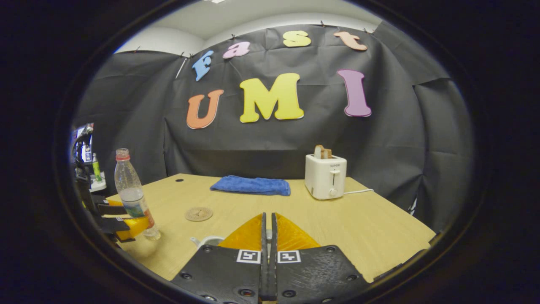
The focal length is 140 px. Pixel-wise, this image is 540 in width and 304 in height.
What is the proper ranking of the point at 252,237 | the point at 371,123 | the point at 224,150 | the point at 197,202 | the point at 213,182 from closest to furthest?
the point at 252,237, the point at 197,202, the point at 371,123, the point at 213,182, the point at 224,150

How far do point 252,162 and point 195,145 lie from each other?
1.408 ft

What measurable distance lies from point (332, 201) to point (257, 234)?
42.4cm

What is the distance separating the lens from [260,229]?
105 millimetres

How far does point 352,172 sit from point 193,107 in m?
1.155

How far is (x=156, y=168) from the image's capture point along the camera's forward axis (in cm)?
76.7

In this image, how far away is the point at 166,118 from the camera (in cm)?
81.9

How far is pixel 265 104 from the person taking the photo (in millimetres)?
688

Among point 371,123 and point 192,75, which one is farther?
point 192,75

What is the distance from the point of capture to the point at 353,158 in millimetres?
612

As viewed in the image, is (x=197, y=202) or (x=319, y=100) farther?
(x=319, y=100)

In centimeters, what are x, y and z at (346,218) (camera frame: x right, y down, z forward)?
(21.5, 20.5, 30.4)

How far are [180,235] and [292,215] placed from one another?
1.065 ft

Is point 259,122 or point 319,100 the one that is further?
point 259,122

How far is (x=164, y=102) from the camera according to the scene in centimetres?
78.3

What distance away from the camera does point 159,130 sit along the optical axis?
0.781 meters

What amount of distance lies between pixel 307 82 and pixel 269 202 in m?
0.682

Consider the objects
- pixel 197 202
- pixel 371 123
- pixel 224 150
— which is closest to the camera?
pixel 197 202

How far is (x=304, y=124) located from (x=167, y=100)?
1149 mm

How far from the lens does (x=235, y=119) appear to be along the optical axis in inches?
29.04

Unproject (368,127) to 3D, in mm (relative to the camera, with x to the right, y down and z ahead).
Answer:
(491, -165, 540)

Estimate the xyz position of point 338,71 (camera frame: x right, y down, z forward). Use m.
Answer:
(0.355, -0.509, 0.510)

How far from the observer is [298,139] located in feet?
2.160
